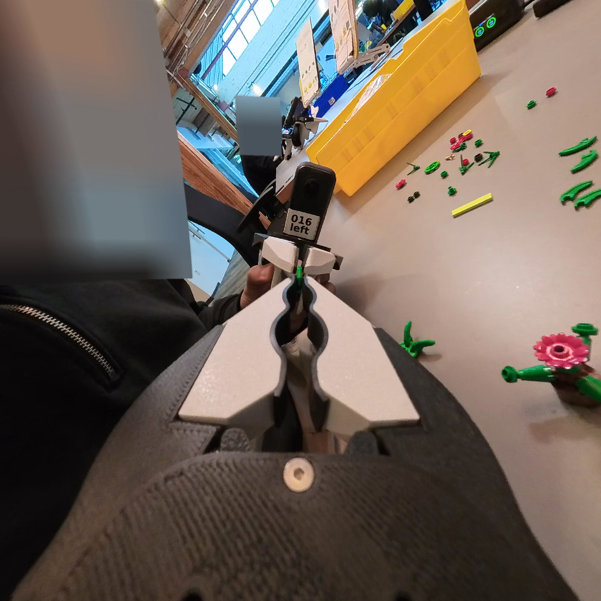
Depth reading at pixel x=245, y=6? [mm] Digits only. 4802
How far are the pink flower at x=561, y=357 and the yellow bin at x=406, y=97 from each other? [mm] Digits only. 469
What's the distance to pixel x=187, y=300 from the camera position? [mm] Digits only. 385
Which has more distance from the camera: the yellow bin at x=406, y=97 or the flat yellow bar at x=471, y=205? yellow bin
i need the depth for the pink flower at x=561, y=357
[mm] Digits only. 97
Report the point-to-point distance between pixel x=245, y=6 and the flat yellow bar at x=471, y=205. [mm] Digits only. 7262
